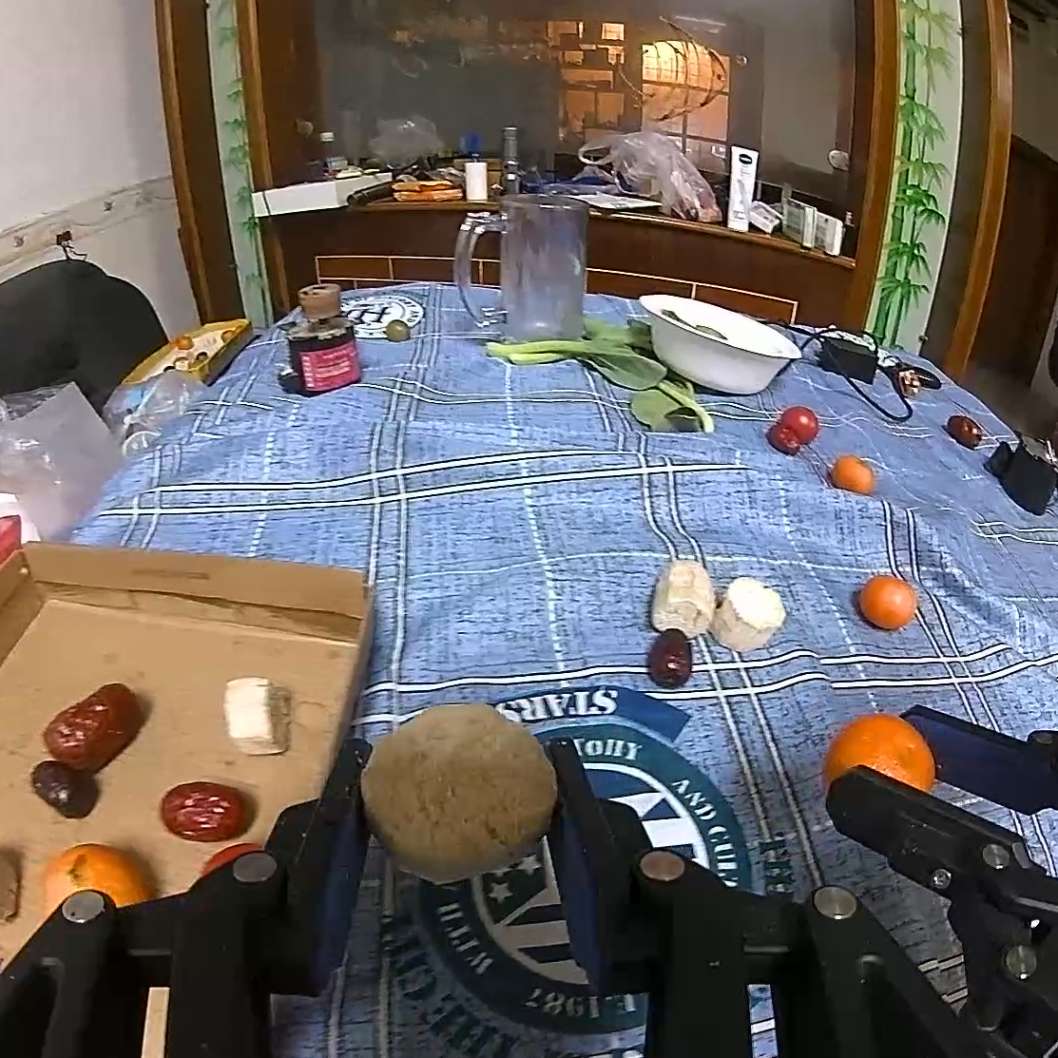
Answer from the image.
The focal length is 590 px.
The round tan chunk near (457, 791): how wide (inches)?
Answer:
I'd say 1.3 in.
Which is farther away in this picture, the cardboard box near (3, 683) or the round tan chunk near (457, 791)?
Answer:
The farther one is the cardboard box.
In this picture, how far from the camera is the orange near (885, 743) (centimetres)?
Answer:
Roughly 11.5 cm from the viewpoint.
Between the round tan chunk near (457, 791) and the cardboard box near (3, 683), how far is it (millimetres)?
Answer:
Around 265 mm, point to point.
